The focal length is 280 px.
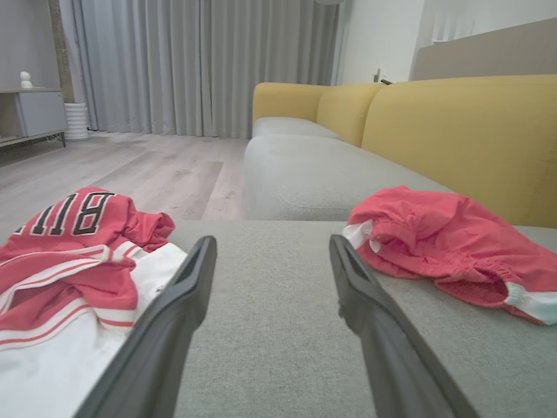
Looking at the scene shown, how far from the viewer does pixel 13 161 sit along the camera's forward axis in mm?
1985

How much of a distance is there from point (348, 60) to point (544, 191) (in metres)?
2.648

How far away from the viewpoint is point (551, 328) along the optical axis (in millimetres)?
259

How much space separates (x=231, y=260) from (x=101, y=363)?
165 mm

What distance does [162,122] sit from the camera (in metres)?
3.513

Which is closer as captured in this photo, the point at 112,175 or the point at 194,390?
the point at 194,390

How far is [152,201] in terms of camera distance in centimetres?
148.2

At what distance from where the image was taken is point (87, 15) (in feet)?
10.004

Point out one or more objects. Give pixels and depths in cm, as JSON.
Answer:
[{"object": "yellow backrest", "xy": [491, 139], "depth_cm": 78.9}]

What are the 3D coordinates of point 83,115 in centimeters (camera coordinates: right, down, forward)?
(-194.4, -93.9, 277.9)

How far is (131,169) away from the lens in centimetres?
201.5

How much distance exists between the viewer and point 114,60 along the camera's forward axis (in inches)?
126.95

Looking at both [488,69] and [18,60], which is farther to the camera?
[18,60]

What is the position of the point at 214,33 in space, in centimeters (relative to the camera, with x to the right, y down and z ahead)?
(-72.1, -199.2, 324.8)

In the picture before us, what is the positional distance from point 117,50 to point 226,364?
398.4cm

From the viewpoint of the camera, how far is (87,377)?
0.182 metres

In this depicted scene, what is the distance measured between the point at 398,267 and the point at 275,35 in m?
3.641

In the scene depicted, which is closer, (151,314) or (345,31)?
(151,314)
